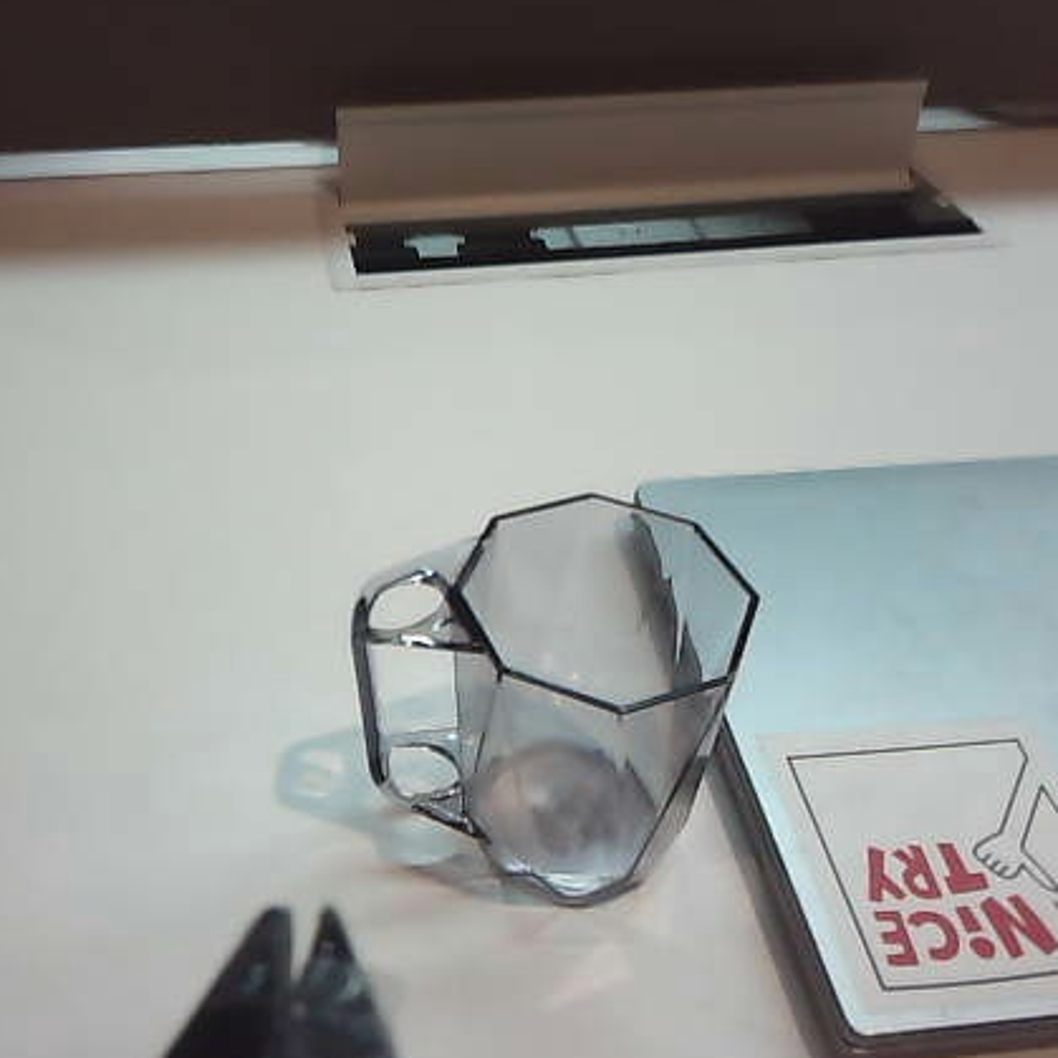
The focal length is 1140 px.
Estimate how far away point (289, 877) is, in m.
0.356
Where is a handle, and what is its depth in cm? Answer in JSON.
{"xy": [450, 635], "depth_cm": 31.3}
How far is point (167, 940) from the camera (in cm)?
34.0
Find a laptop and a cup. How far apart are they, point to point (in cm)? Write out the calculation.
Laptop: at (960, 753), depth ≈ 37.0 cm
Cup: at (539, 705), depth ≈ 28.7 cm
Difference across the image ≈ 14.7 cm
Depth difference = 37.0 − 28.7 = 8.3 cm
Total distance = √(difference across the image² + depth difference²) = √(14.7² + 8.3²) = 16.9 cm
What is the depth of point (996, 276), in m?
0.653
